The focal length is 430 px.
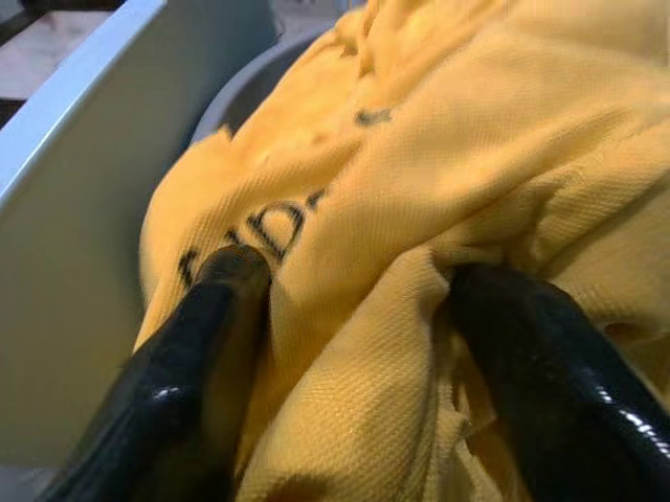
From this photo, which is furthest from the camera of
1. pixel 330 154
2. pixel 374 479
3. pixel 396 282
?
pixel 330 154

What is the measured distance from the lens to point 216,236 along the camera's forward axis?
0.346 ft

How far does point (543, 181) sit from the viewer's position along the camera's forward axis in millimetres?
85

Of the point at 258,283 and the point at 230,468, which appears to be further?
the point at 258,283

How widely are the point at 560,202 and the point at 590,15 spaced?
0.058 metres

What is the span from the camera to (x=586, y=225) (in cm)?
8.2

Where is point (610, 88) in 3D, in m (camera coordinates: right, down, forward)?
(0.063, -0.037, 0.096)

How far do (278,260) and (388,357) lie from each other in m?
0.037

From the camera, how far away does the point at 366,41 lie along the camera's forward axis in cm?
20.3

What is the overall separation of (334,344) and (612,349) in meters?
0.044

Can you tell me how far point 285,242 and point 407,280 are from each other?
0.105 ft

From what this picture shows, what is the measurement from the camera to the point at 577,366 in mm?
59

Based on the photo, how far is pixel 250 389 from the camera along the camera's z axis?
79 millimetres

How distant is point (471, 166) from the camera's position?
89 millimetres

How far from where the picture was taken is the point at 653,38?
109mm

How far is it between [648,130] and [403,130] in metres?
0.050

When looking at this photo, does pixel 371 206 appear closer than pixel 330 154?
Yes

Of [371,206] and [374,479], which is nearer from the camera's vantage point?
[374,479]

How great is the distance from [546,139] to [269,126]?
17.1 centimetres

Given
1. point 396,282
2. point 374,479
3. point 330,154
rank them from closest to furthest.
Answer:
point 374,479 → point 396,282 → point 330,154

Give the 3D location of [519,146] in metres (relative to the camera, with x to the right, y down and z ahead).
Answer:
(0.039, -0.022, 0.088)

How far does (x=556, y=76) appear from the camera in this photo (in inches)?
3.79

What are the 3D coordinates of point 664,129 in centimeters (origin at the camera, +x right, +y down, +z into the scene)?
(6.7, -2.5, 8.6)
